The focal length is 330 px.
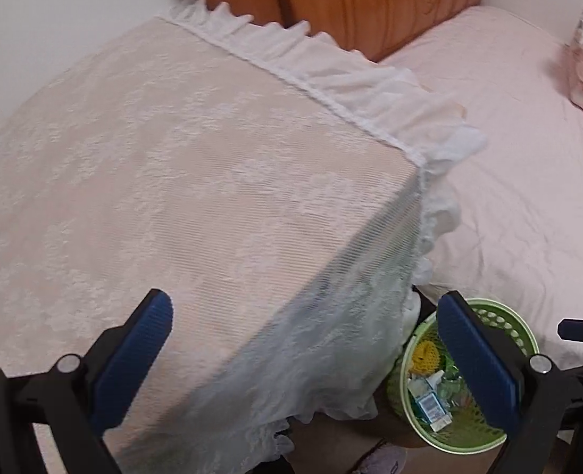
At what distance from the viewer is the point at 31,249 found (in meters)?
0.265

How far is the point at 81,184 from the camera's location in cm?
30.0

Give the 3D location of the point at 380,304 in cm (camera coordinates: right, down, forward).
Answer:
(10.9, 8.5, 39.3)

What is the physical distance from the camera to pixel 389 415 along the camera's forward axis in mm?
632

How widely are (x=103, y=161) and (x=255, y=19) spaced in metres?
0.425

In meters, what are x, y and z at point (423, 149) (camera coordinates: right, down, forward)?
(0.120, -0.078, 0.274)

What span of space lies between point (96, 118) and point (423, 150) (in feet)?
1.296

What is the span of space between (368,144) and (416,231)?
10.2 centimetres

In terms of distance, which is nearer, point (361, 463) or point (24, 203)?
point (24, 203)

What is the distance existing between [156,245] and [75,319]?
0.326 feet

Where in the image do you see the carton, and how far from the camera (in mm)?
(429, 403), 523 mm

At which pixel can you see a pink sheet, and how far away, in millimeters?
(522, 160), 652 millimeters

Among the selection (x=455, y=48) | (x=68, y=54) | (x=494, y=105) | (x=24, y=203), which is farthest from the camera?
(x=455, y=48)

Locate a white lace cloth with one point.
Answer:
[150, 180]

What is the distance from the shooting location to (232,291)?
0.230 meters

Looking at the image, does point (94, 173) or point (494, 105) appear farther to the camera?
point (494, 105)

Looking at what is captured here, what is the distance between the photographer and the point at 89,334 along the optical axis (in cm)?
22.0

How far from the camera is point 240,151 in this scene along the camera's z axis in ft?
0.967

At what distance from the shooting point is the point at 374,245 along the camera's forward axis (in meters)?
0.281

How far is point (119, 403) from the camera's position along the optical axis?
74 millimetres
